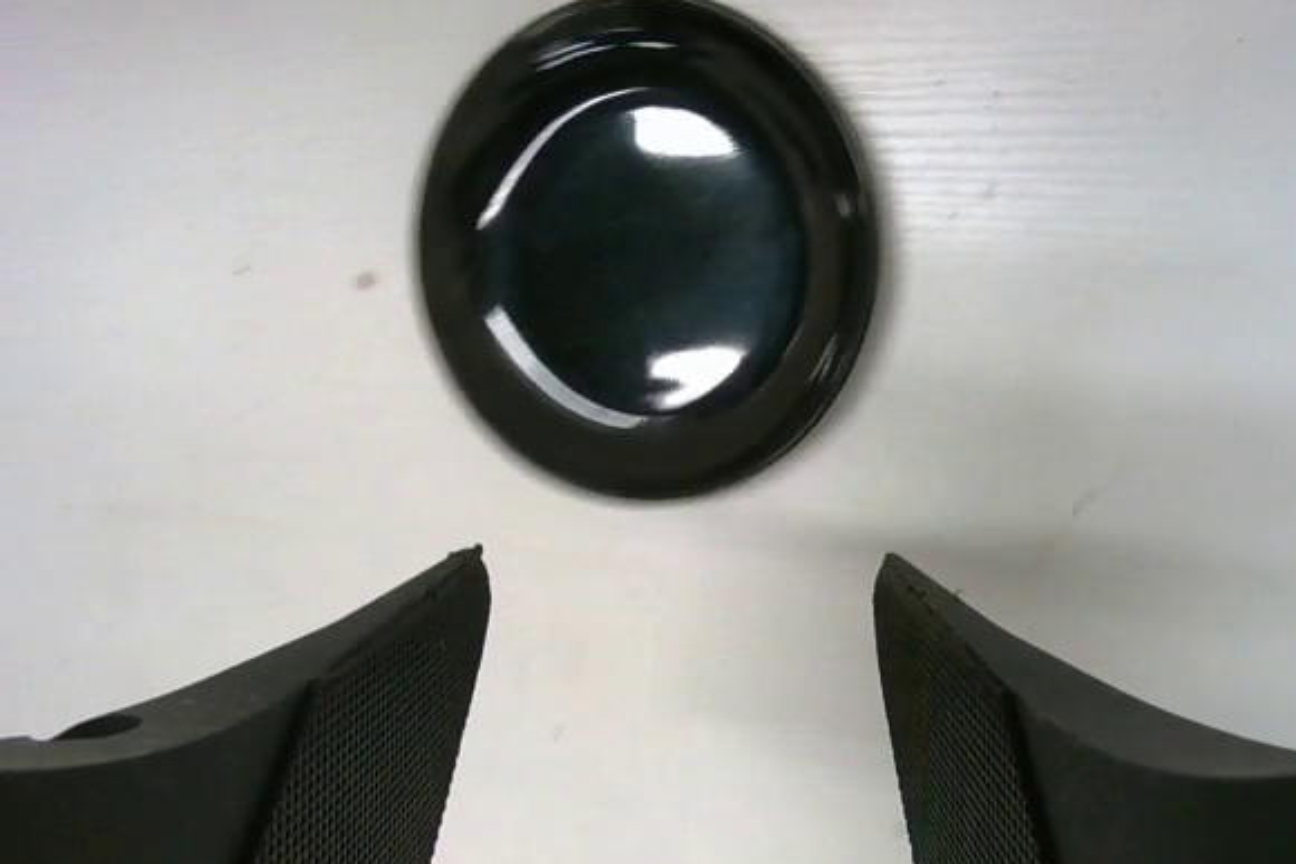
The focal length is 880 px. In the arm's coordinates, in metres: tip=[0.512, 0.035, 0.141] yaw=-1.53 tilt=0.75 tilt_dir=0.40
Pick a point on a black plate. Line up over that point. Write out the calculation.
Black plate: pixel (649, 244)
Spot straight below the gripper: (827, 449)
Gap right in the picture ≈ -0.057 m
Gap up in the picture ≈ 0.062 m
Picture right, in the arm's axes = (cos(yaw), sin(yaw)) = (cos(-1.53), sin(-1.53)) = (0.041, -0.999)
Picture up, in the arm's axes = (-sin(yaw), cos(yaw)) = (0.999, 0.041)
Move = gap right × picture right + gap up × picture up = -0.057 × (0.041, -0.999) + 0.062 × (0.999, 0.041) = (0.060, 0.059) m
Target = tip + move = (0.512, 0.035) + (0.060, 0.059) = (0.572, 0.094) m
Distance to move = √(0.060² + 0.059²) = 0.084 m
Lined up to begin with (within 0.02 m)? 0.084 ≥ 0.02, so no
